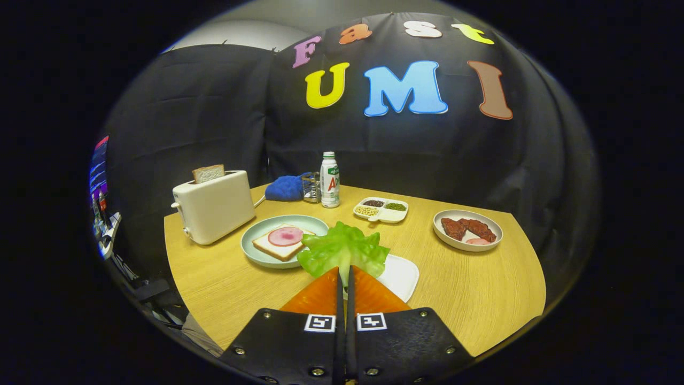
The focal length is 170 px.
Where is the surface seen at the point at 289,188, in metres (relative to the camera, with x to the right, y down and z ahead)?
(-0.222, -0.049, 0.646)

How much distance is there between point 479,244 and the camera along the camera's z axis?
317 mm

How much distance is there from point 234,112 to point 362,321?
134.2cm

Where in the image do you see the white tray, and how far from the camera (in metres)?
[402, 276], 0.268 metres

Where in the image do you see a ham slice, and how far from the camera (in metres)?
[285,236], 0.385 metres

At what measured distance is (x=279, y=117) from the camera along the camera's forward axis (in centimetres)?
98.5

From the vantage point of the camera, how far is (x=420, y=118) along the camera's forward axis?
1.800ft

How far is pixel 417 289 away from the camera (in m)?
0.237

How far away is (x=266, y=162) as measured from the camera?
1.244m

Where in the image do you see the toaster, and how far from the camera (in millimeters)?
(214,205), 343 millimeters

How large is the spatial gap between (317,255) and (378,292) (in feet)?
0.308

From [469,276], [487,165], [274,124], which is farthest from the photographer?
[274,124]

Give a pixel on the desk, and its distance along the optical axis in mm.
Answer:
(480, 289), 198 mm

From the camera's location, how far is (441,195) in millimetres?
625

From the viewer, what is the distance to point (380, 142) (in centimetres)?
67.9

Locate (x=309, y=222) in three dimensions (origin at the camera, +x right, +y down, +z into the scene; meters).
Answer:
(-0.101, 0.070, 0.453)

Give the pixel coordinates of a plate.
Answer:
(262, 258)

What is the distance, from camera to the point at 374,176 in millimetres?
752

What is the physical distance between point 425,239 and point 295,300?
14.97 inches

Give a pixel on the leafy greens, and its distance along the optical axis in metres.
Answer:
(342,248), 0.177 metres

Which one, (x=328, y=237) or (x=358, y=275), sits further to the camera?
(x=328, y=237)

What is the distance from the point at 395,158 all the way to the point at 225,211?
24.94 inches

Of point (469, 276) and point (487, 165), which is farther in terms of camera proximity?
point (487, 165)
